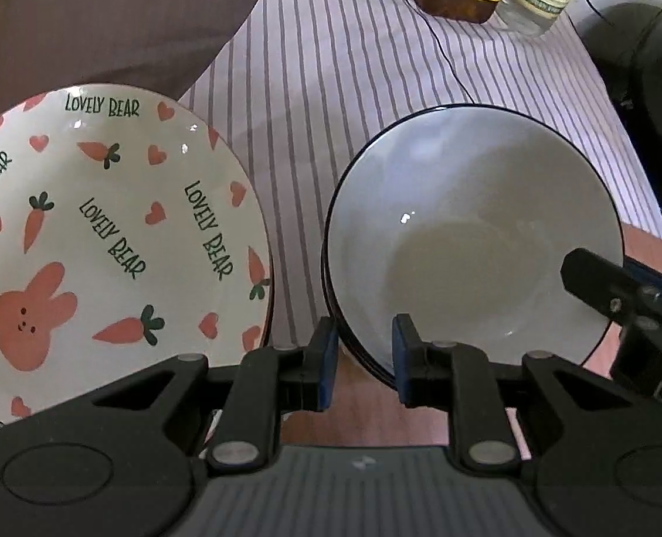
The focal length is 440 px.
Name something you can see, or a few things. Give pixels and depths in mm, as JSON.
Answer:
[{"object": "brown mat", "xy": [63, 21], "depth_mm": 255}, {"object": "carrot-and-rabbit plate", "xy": [81, 238], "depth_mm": 195}]

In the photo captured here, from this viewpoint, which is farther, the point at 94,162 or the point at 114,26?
the point at 114,26

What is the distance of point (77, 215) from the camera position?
0.197 meters

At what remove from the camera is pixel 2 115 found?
175 mm

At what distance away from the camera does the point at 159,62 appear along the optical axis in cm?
25.8

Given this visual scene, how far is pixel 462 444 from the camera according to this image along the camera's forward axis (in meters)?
0.064

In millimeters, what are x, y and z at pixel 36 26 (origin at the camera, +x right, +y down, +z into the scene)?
(-235, -180, 249)

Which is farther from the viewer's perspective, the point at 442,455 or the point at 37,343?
the point at 37,343

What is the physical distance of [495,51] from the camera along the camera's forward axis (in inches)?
13.10

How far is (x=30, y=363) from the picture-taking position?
6.76 inches

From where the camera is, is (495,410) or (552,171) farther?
(552,171)

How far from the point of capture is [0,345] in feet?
0.555

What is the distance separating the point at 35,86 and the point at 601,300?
13.38 inches

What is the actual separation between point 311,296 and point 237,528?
0.581 ft

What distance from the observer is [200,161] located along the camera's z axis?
0.666 ft

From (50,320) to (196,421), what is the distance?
0.472 feet

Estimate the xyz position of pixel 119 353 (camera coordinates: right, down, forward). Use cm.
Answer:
(-9.7, 4.1, 18.4)

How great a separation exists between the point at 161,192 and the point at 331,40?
177 millimetres
